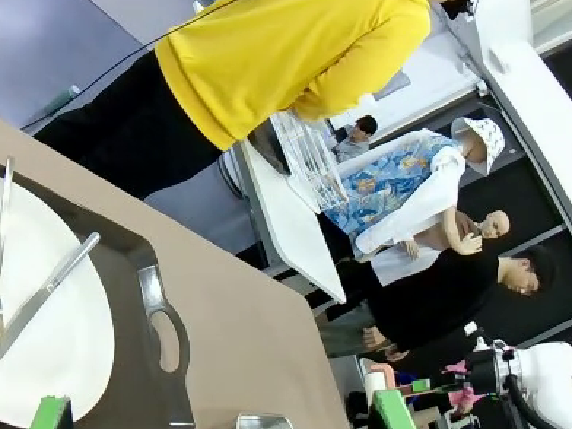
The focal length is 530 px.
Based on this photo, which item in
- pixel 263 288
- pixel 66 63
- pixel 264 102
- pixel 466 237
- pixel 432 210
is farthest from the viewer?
pixel 66 63

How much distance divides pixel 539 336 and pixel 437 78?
2.28 m

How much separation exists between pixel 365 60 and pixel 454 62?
355.6 cm

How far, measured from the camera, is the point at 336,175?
8.103 feet

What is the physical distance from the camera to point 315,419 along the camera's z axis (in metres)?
1.03

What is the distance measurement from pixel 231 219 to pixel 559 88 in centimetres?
302.4

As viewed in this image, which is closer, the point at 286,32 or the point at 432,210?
the point at 286,32

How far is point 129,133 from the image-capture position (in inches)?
49.24

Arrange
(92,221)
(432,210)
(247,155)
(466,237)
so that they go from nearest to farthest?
(92,221)
(247,155)
(432,210)
(466,237)

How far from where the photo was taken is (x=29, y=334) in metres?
0.44

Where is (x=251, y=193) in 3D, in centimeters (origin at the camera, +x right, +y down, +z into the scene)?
(-10.1, -6.3, 157.5)

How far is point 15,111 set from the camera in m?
1.93

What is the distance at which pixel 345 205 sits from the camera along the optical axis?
237.7 cm

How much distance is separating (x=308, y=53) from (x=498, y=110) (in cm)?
365.7

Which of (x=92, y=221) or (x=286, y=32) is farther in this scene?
(x=286, y=32)

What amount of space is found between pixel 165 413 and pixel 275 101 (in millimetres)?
822

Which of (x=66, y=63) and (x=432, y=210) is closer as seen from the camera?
(x=432, y=210)

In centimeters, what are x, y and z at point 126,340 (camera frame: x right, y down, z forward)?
(-18.5, 14.7, 58.6)

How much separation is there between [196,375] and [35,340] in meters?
0.30

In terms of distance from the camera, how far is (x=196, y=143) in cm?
126.3

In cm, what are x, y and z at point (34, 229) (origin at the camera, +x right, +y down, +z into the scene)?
(-25.6, 1.3, 49.9)

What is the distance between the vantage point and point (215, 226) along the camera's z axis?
9.990 feet

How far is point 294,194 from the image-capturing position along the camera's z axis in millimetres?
1917
